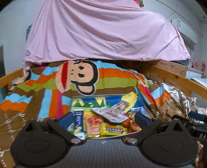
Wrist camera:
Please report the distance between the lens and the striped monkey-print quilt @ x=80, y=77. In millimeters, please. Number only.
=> 577
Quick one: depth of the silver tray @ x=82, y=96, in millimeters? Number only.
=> 481
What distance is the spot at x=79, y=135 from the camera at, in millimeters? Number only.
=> 307
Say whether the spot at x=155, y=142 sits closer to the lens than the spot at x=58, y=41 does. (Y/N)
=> Y
